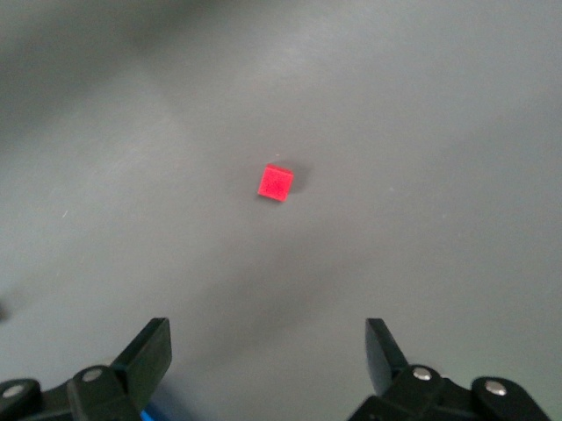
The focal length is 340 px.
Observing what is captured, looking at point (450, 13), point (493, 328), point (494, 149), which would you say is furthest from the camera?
point (493, 328)

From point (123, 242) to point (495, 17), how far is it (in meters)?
0.57

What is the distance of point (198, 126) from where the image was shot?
0.45 m

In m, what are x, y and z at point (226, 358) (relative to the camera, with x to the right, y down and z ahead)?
(-0.089, 0.228, 0.526)

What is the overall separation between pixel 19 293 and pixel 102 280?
0.424 ft

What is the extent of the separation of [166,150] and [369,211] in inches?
11.35

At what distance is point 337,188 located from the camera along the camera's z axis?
0.47 meters

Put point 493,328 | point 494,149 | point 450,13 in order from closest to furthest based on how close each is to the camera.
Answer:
point 450,13, point 494,149, point 493,328

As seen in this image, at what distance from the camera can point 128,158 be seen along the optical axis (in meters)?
0.46

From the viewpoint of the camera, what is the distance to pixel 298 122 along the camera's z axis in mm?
446

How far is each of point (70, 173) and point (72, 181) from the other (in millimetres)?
11

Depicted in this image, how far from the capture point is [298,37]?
421 millimetres

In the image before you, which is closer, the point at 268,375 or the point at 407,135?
the point at 407,135

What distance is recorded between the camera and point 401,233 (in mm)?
480

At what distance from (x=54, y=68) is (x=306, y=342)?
1.678 feet

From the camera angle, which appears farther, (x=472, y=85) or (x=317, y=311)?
(x=317, y=311)

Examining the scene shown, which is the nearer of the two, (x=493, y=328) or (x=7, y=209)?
(x=7, y=209)

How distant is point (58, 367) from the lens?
1.740ft

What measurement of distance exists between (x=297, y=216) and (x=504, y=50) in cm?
33.7

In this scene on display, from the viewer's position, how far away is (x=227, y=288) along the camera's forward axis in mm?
499

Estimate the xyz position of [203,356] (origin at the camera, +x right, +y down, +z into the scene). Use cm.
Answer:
(-12.4, 22.5, 52.5)

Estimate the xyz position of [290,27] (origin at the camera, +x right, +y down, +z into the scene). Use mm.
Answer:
(9, -228, 418)

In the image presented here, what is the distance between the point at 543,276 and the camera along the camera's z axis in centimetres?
49.3
